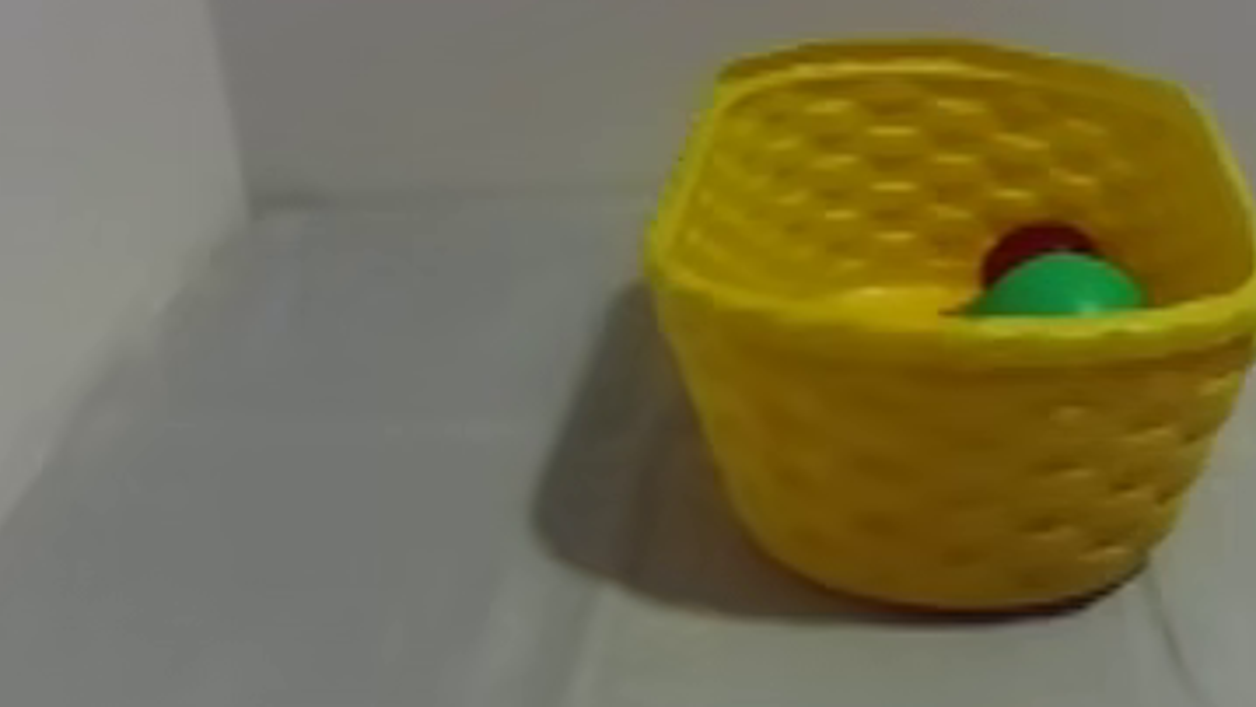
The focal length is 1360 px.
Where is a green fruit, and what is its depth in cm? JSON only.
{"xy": [1044, 274], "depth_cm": 47.9}
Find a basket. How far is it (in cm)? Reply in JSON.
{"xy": [953, 453], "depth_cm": 38.0}
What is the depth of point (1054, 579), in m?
0.418
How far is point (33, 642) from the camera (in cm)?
44.6
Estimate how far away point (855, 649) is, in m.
0.421
